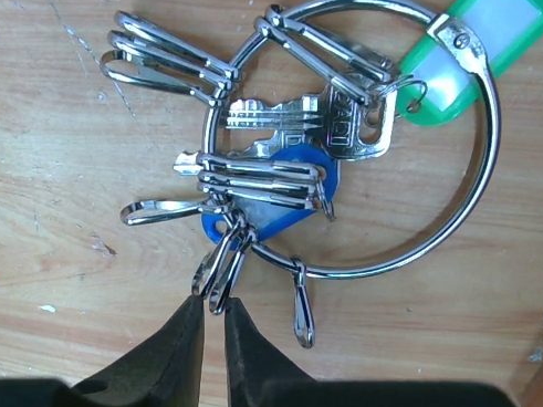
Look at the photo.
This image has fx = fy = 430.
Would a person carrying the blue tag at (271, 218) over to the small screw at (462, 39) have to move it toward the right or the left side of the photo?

right

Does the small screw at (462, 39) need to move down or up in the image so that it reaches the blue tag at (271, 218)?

down

